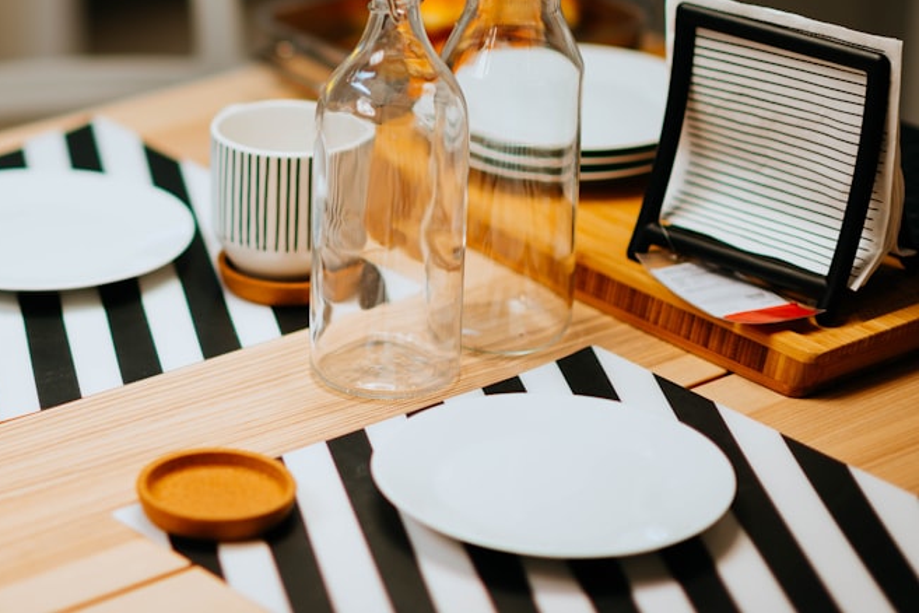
Determine the distance from the round white ceramic plate located at (x=553, y=475) to the striped white cup located at (x=265, y=185). Roughly is fine.
0.3 meters
What is the maximum extent of the round white ceramic plate located at (x=553, y=475)? Roughly is fine.
0.2 meters
I'm wondering whether the black napkin holder located at (x=858, y=188) is less wide than 0.072 meters. Reply YES or NO.
NO
Taking depth into account, what's the distance between the round wooden dish located at (x=216, y=493) and the black napkin holder located at (x=858, y=188)? Roughly is fine.
0.4 meters
